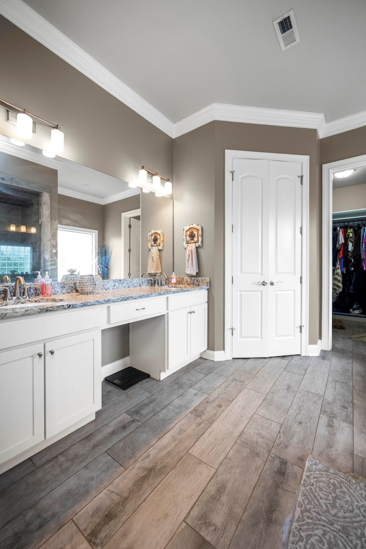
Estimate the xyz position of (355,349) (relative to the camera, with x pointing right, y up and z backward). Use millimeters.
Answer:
(2353, -1018, -3254)

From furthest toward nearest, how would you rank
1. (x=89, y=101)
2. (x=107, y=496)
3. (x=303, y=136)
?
(x=303, y=136), (x=89, y=101), (x=107, y=496)

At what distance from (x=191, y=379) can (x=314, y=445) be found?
3.75 feet

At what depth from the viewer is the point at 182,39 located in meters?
2.01

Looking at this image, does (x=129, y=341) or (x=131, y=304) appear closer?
(x=131, y=304)

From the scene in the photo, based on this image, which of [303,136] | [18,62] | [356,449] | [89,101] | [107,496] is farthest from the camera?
[303,136]

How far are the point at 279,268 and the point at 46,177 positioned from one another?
8.47 feet

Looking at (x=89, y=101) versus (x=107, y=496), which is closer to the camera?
(x=107, y=496)

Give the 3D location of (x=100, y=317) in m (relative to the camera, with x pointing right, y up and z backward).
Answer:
(-0.60, -0.32, -1.75)

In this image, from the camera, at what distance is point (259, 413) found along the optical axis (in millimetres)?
1841

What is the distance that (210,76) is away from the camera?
2395mm

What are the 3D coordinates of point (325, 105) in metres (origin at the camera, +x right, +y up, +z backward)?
(1.67, 1.97, -2.78)

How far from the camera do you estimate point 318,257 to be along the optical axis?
316 cm

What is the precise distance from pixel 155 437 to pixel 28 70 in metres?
2.83

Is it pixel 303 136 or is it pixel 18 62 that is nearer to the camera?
pixel 18 62

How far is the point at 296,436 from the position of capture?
160 cm

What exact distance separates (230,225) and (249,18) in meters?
1.71

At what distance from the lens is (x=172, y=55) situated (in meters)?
2.16

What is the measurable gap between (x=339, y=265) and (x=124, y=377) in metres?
4.42

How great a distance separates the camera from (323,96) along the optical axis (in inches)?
104

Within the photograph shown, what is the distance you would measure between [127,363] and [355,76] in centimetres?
379

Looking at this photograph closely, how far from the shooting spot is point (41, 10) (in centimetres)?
176

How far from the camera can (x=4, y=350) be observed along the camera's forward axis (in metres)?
1.25
